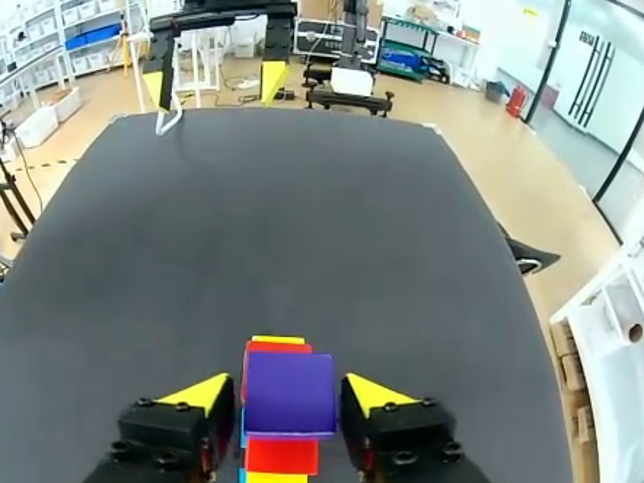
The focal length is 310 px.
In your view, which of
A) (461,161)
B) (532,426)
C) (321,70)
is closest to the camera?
(532,426)

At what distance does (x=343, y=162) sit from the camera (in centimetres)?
44.1

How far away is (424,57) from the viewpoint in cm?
318.9

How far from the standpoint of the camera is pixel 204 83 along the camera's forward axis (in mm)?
2357

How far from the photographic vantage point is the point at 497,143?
244.6 centimetres

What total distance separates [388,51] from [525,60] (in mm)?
2023

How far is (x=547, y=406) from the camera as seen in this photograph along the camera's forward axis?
0.225m

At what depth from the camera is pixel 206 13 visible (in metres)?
0.213

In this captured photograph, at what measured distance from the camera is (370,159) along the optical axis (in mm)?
457

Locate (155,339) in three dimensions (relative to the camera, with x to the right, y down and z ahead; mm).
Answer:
(-147, 85, 235)

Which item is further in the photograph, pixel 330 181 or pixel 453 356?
pixel 330 181

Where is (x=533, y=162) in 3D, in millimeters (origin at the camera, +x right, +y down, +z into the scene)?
(2029, -791, 2371)

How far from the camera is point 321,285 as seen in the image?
0.297 metres

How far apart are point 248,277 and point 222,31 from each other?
335.8 cm

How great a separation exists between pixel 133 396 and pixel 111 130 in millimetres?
505

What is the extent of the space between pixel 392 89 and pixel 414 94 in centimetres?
23.9

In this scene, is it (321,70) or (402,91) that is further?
(402,91)

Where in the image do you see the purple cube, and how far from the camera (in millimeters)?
(290, 391), 87 millimeters
